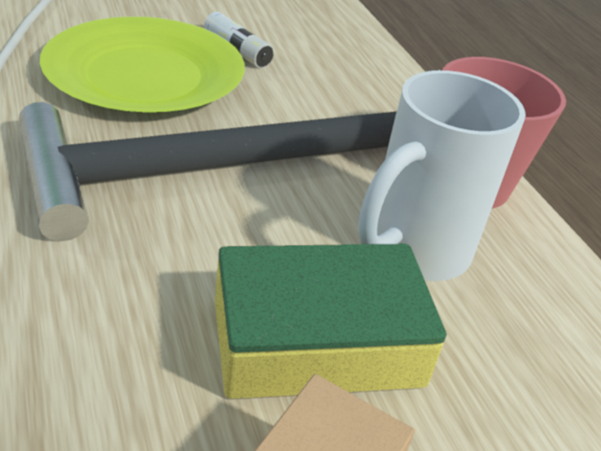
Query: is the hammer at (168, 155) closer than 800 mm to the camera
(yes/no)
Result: yes
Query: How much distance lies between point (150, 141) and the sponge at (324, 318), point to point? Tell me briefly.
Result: Just about 186 mm.
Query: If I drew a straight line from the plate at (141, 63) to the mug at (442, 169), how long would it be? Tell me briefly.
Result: Approximately 298 mm.
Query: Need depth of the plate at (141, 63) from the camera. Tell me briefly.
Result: It's roughly 580 mm from the lens.
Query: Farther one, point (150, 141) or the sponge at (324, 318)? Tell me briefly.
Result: My answer is point (150, 141).
